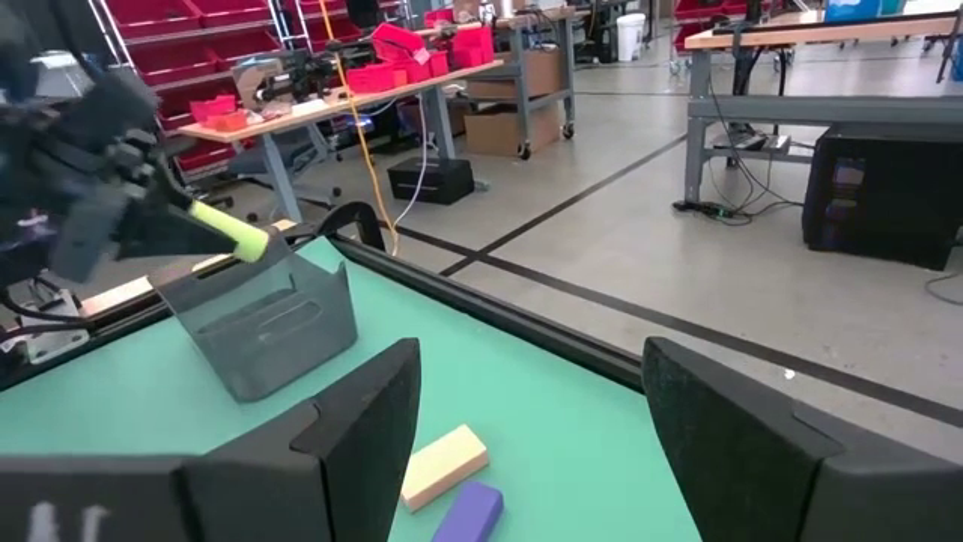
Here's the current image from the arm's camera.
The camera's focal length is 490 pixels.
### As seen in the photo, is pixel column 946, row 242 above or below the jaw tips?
above

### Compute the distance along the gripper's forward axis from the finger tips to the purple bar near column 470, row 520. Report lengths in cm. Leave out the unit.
11

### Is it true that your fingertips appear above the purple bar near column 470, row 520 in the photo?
yes

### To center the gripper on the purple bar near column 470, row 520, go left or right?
left

